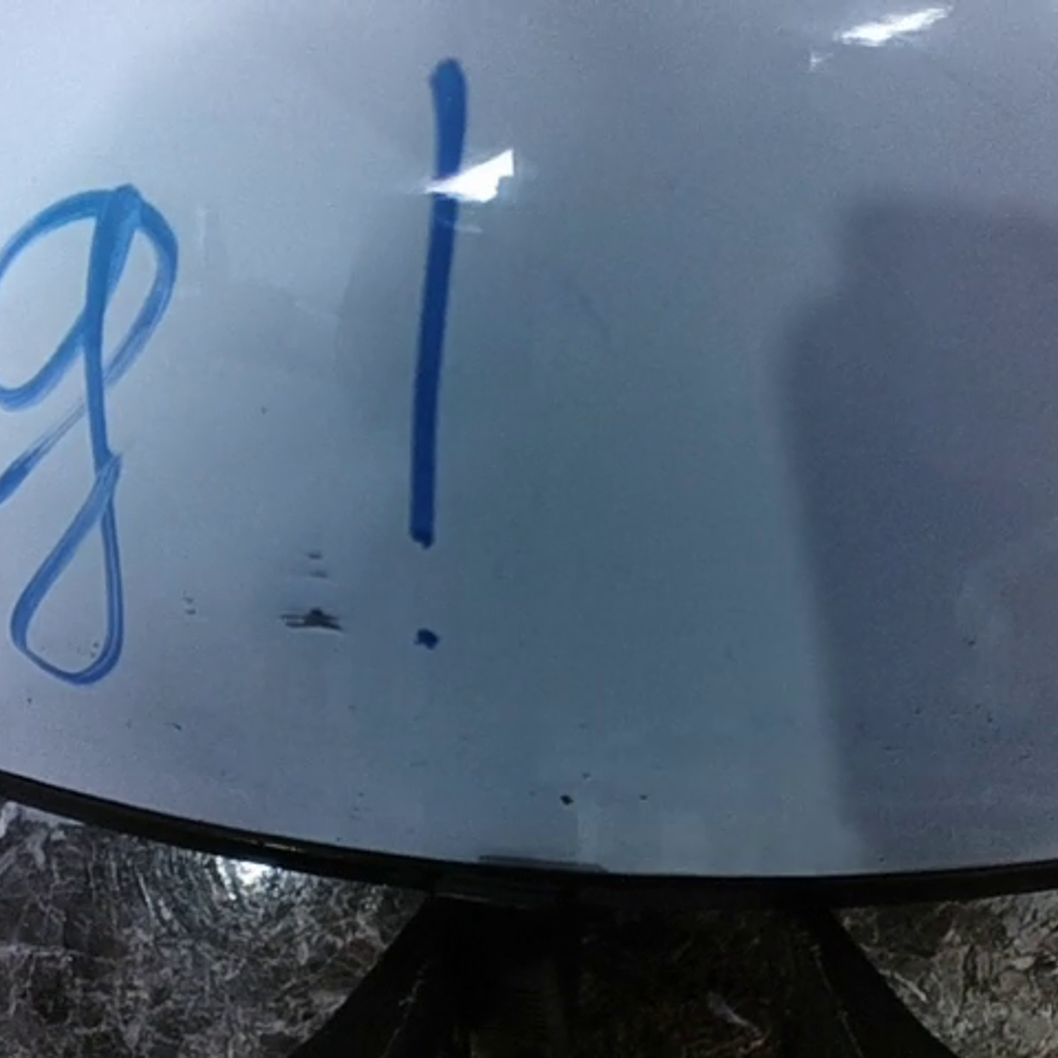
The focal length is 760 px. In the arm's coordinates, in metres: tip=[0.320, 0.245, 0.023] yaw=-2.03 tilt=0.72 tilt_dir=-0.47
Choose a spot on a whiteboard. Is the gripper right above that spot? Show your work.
Whiteboard: pixel (558, 430)
Going straight down, the gripper lands at: (621, 904)
Error right in the picture ≈ -0.008 m
Error up in the picture ≈ 0.064 m
Picture right, in the arm's axes = (cos(yaw), sin(yaw)) = (cos(-2.03), sin(-2.03)) = (-0.443, -0.896)
Picture up, in the arm's axes = (-sin(yaw), cos(yaw)) = (0.896, -0.443)
Move = error right × picture right + error up × picture up = -0.008 × (-0.443, -0.896) + 0.064 × (0.896, -0.443) = (0.061, -0.021) m
Target = tip + move = (0.320, 0.245) + (0.061, -0.021) = (0.381, 0.224) m
Distance to move = √(0.061² + (-0.021)²) = 0.065 m
Lined up (within 0.02 m)? 0.065 ≥ 0.02, so no
